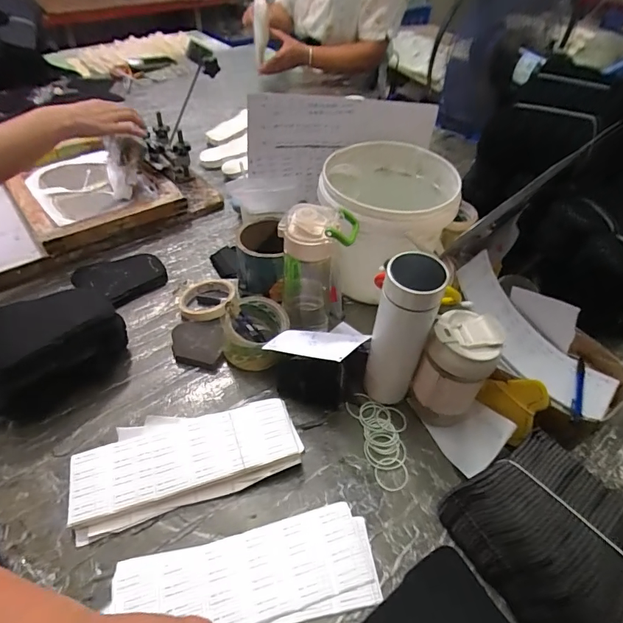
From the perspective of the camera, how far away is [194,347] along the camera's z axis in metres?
0.62

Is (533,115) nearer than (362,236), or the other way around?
(362,236)

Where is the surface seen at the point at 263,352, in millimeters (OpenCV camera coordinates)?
(-67, 56, 581)

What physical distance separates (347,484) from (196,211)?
0.61 meters

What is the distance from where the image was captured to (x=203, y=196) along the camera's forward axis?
89.2cm

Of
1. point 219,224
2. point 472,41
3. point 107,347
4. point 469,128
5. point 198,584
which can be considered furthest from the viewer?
point 469,128

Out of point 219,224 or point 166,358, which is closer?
point 166,358

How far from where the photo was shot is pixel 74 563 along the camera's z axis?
43.6 centimetres

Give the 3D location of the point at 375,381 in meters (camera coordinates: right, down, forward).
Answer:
(0.088, 0.096, 0.575)

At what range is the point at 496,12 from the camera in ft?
3.28

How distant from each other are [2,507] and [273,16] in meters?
1.41

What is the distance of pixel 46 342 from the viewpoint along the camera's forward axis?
0.52 m

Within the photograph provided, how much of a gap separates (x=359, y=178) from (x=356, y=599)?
562 millimetres

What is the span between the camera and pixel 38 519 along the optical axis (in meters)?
0.47

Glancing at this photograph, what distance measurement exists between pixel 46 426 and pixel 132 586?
0.24 meters

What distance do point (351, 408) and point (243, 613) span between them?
0.870 ft

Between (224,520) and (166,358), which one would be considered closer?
(224,520)

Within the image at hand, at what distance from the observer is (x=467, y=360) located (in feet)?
1.53

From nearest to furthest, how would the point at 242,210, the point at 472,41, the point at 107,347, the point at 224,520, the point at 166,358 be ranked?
the point at 224,520 < the point at 107,347 < the point at 166,358 < the point at 242,210 < the point at 472,41

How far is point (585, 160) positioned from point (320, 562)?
70.6 centimetres

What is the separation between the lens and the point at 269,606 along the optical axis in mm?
416

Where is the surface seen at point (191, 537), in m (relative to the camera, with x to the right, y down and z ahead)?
(-0.132, 0.247, 0.460)

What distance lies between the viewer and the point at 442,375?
19.29 inches
